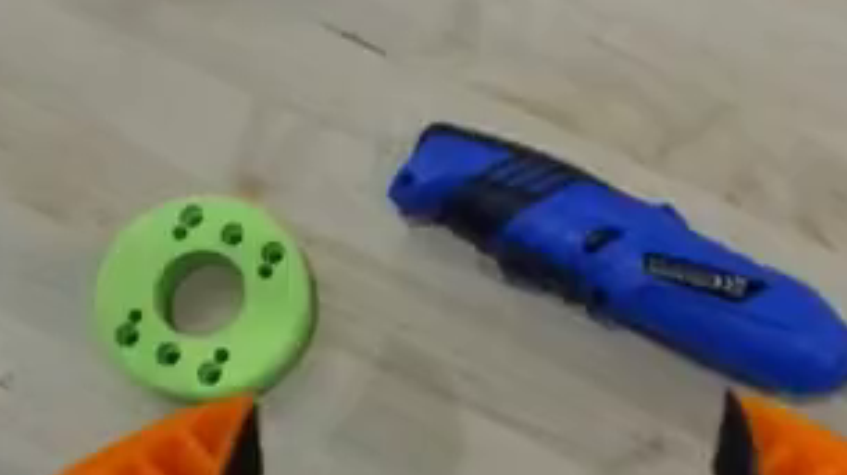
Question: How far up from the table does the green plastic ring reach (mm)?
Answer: 20

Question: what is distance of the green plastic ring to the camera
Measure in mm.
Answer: 413

